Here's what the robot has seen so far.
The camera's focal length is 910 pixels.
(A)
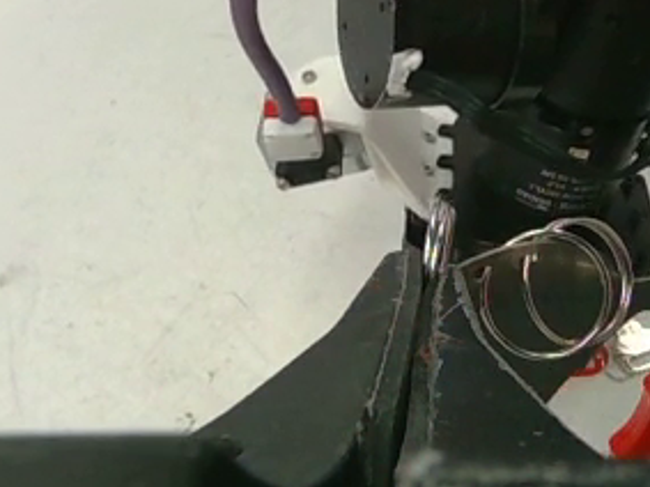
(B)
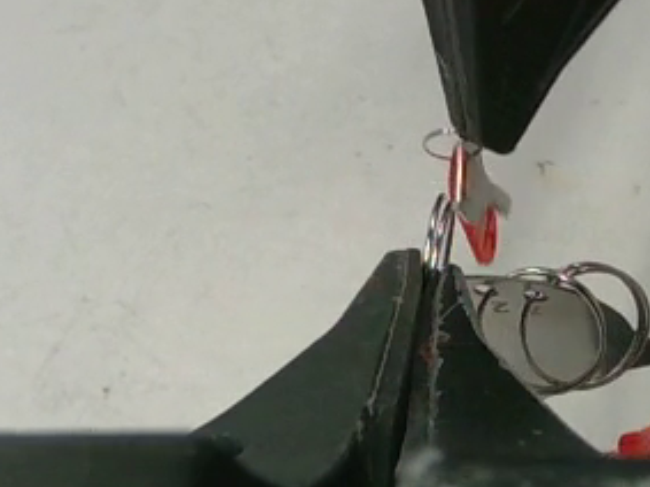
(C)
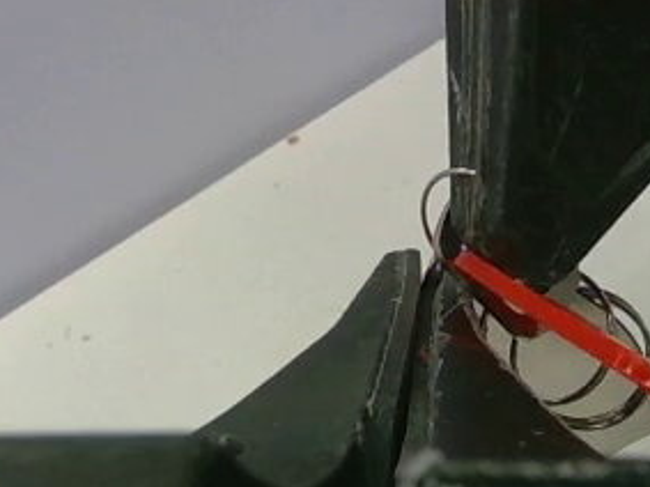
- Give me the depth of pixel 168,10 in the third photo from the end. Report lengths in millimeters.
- around 685 mm
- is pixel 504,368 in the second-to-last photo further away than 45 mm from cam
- yes
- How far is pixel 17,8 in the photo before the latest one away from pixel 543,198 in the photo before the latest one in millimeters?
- around 412 mm
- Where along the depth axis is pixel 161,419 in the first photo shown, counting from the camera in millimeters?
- around 493 mm
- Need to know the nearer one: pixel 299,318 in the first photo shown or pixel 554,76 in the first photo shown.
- pixel 554,76 in the first photo shown
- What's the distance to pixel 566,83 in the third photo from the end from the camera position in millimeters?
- around 278 mm
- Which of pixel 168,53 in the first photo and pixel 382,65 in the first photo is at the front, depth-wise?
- pixel 382,65 in the first photo
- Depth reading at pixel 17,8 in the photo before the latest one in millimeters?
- around 656 mm
